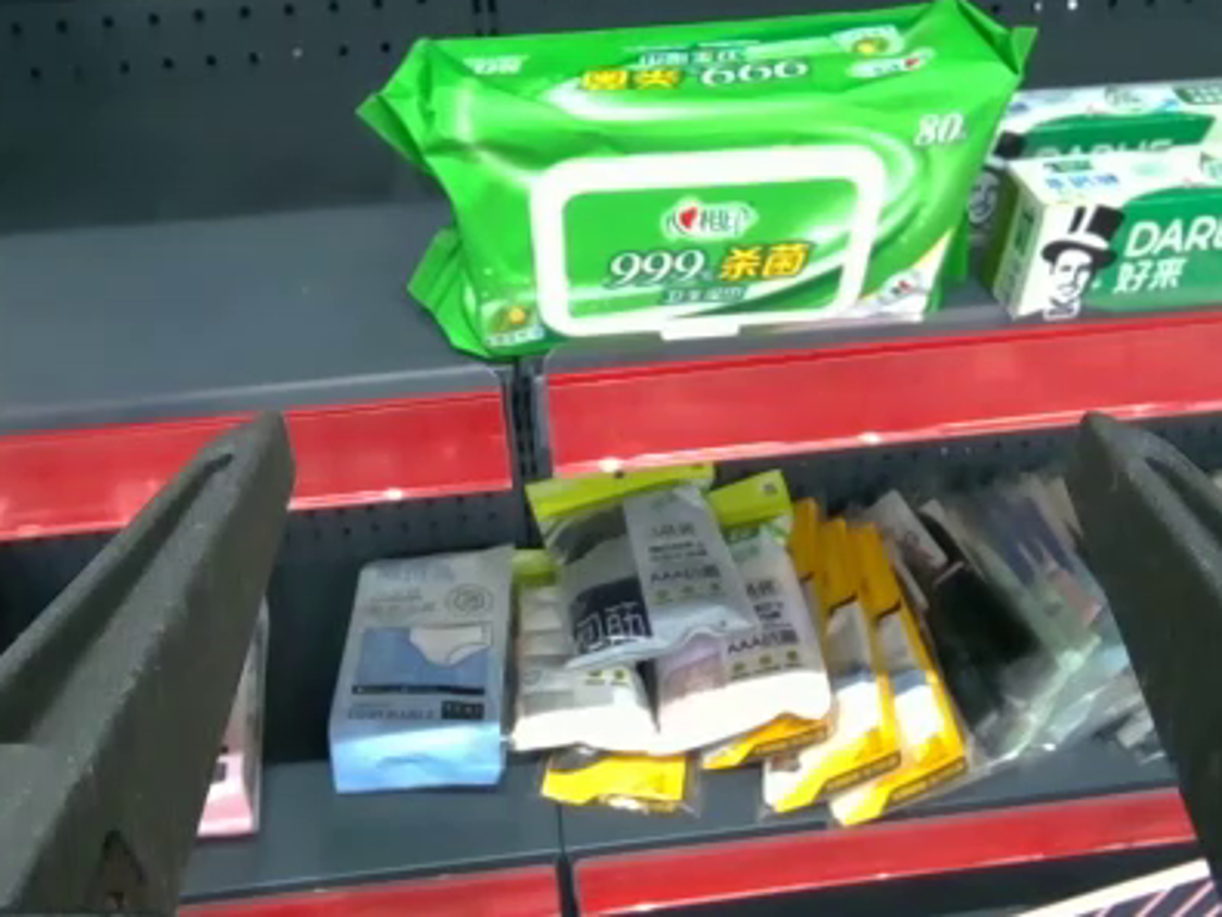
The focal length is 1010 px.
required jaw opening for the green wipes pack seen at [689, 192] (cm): 11
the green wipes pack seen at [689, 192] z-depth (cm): 33
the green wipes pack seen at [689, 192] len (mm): 181
